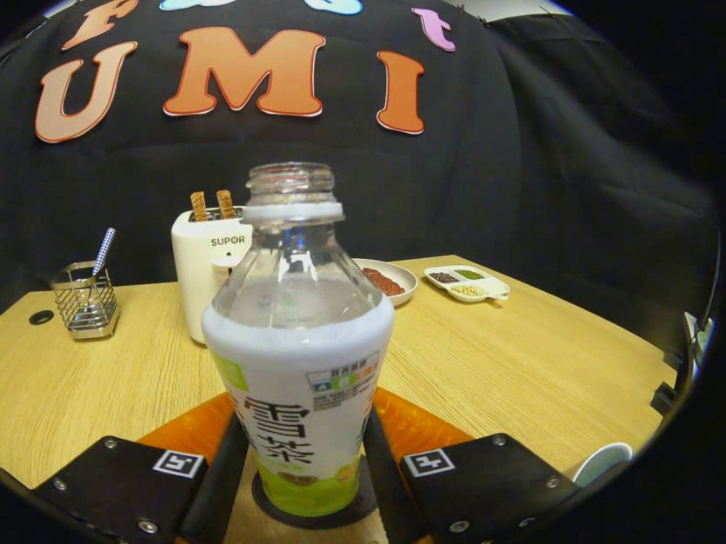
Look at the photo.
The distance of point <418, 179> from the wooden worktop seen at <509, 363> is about 62.5 cm.
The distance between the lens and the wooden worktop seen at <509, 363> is 31.9 cm.
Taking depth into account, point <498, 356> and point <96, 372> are 48.4 cm apart.
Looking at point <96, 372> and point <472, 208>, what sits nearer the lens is point <96, 372>.
